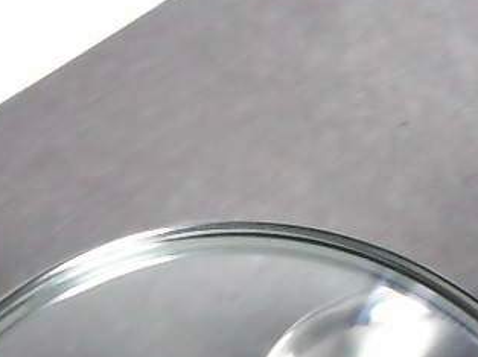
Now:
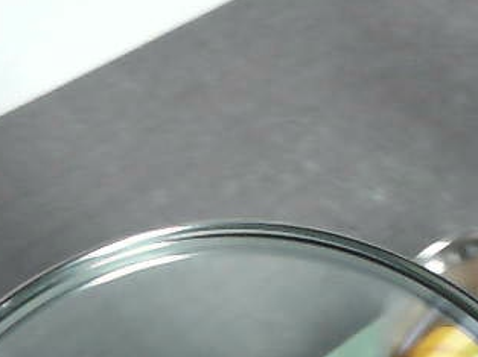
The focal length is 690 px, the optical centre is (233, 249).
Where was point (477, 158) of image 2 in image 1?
[355, 196]
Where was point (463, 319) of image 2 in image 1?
moved
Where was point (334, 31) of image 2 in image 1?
[192, 77]
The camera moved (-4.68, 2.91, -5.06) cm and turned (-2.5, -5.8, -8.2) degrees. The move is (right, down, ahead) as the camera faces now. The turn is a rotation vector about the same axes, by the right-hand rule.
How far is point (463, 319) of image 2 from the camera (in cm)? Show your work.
Match in image 1: it moved, so can't triangulate
Estimated depth ≈ 16.3 cm
